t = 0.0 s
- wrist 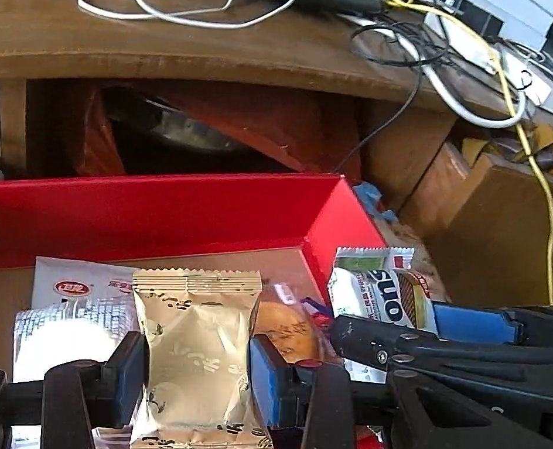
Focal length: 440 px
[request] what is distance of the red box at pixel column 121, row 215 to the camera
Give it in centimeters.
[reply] ~26.2 centimetres
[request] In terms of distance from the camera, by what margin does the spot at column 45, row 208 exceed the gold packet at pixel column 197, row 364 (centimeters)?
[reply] ~9.2 centimetres
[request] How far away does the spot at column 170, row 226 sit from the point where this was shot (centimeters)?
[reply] ~28.5 centimetres
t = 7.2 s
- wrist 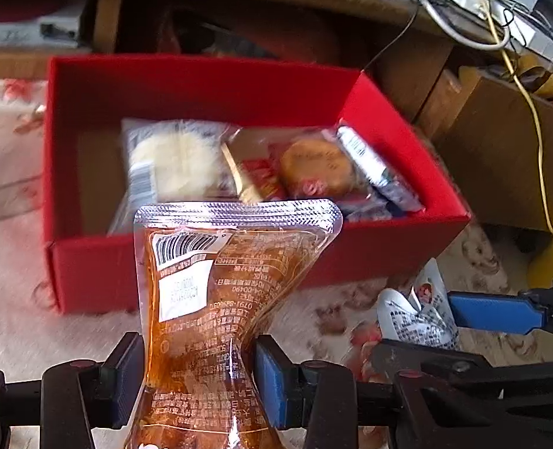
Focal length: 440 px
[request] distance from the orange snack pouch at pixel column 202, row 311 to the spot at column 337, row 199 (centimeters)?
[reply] ~18.1 centimetres
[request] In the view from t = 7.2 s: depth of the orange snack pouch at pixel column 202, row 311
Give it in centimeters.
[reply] ~14.3 centimetres
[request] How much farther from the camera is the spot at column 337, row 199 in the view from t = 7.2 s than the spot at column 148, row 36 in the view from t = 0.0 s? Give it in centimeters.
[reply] 4.4 centimetres
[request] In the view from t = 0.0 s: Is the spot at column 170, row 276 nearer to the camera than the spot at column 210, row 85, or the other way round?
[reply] the spot at column 170, row 276
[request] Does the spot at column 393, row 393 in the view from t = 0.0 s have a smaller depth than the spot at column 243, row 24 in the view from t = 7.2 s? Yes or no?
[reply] yes
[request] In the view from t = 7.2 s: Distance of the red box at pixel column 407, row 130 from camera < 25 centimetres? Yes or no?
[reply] no
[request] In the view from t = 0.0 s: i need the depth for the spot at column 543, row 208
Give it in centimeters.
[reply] ~43.5 centimetres
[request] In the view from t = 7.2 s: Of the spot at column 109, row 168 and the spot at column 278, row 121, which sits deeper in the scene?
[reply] the spot at column 278, row 121
